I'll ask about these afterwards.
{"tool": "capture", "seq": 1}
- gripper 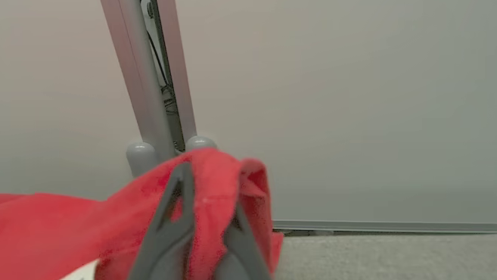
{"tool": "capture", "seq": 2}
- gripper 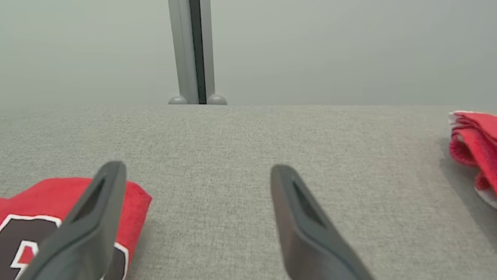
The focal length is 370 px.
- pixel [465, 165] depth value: 30.0 centimetres
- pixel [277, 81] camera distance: 70.5 centimetres
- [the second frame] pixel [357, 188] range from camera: 27.2 centimetres
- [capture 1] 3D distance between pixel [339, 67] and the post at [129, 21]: 22.0 centimetres
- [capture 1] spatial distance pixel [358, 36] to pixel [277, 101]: 10.3 centimetres
